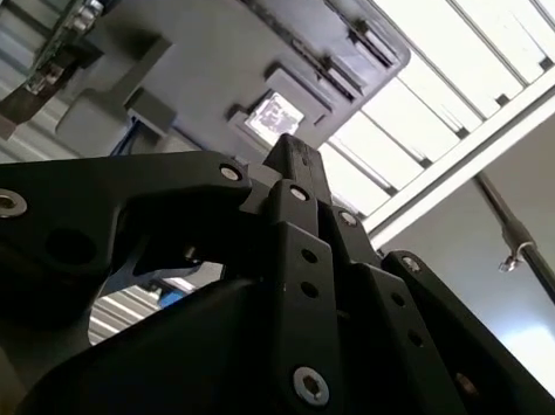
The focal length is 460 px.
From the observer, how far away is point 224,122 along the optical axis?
373 millimetres

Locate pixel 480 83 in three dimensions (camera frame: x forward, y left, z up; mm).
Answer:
(360, -161, 98)

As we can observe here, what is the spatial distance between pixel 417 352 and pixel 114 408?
4.8 cm

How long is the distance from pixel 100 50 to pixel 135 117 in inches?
2.27

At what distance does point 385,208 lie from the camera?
0.43m

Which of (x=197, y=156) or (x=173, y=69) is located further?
(x=173, y=69)

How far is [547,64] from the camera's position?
0.35 metres

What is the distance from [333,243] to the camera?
0.11 meters

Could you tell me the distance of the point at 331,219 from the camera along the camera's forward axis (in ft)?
0.39

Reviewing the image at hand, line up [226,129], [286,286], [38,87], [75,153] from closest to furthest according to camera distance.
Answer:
[286,286], [38,87], [226,129], [75,153]

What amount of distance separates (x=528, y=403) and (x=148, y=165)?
0.09 meters

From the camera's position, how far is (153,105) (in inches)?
13.91

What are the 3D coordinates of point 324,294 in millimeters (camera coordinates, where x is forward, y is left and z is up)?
(84, -8, -15)

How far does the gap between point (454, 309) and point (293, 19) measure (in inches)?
10.75

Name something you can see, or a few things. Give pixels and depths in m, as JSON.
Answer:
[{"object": "holder", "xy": [205, 28], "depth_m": 0.330}]

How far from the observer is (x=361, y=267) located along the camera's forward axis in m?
0.10

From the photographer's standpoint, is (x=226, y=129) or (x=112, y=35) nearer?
(x=112, y=35)

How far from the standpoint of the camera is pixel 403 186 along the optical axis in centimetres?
41.8
